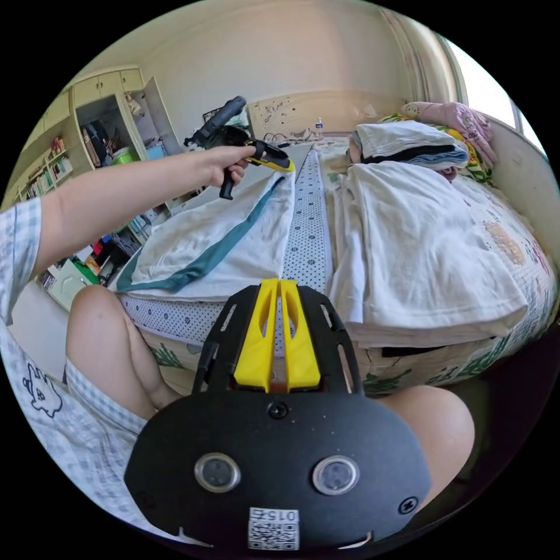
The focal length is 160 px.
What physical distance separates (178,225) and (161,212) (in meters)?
2.774

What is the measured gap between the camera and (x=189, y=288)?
0.325 m

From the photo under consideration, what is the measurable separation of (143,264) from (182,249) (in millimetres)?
171

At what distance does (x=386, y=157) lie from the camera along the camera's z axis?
0.395 metres

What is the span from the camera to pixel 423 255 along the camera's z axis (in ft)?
0.708

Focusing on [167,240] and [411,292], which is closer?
[411,292]

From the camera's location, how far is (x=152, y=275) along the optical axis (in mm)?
366

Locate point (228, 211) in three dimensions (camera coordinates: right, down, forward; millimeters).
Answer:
(-178, -241, 498)

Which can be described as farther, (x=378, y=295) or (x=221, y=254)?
(x=221, y=254)

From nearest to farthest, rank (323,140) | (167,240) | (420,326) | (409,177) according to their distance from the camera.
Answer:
(420,326) < (409,177) < (167,240) < (323,140)

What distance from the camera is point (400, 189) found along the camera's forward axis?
29.0 cm

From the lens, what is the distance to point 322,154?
956 mm

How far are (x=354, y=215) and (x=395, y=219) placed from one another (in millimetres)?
92

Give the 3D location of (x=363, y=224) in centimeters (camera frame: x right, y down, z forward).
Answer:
(16.3, -11.9, 29.2)

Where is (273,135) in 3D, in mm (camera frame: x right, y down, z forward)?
(-112, -2020, 1697)

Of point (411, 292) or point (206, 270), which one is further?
point (206, 270)

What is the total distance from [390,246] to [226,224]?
1.355ft

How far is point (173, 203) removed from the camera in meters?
2.448

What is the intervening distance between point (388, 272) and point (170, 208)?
323.2cm

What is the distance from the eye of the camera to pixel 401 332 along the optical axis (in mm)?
200

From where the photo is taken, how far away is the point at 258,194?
51.0cm

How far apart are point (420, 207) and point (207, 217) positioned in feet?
2.012

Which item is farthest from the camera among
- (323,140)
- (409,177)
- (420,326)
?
(323,140)
